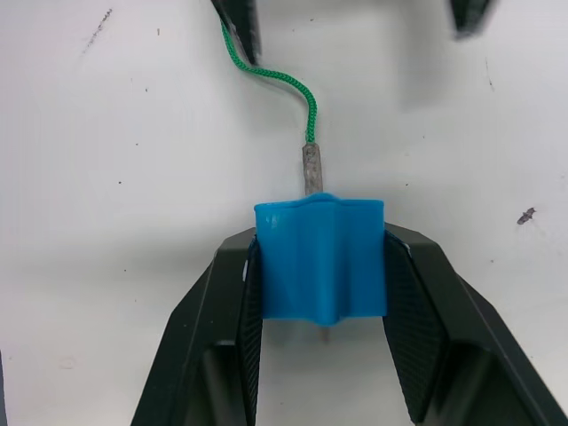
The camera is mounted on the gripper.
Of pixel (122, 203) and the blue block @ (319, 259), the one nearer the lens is the blue block @ (319, 259).
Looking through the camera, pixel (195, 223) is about 0.104 m away.
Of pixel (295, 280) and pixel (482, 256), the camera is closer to pixel (295, 280).
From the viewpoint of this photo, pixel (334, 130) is 0.105 m away.
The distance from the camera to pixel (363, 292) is 0.082 m.
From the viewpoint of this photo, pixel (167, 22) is 0.113 m away.
